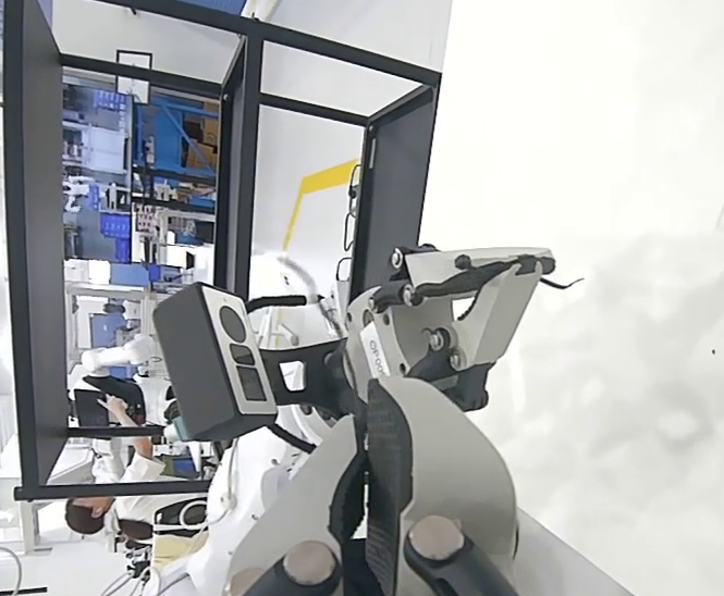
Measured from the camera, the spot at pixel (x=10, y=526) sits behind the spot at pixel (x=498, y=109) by 3.798 m.
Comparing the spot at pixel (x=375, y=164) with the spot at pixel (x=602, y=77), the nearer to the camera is the spot at pixel (x=602, y=77).
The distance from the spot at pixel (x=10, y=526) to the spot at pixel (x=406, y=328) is 5.476 m.
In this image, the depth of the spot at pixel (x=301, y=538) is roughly 0.085 m.
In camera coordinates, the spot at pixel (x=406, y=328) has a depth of 0.255 m.
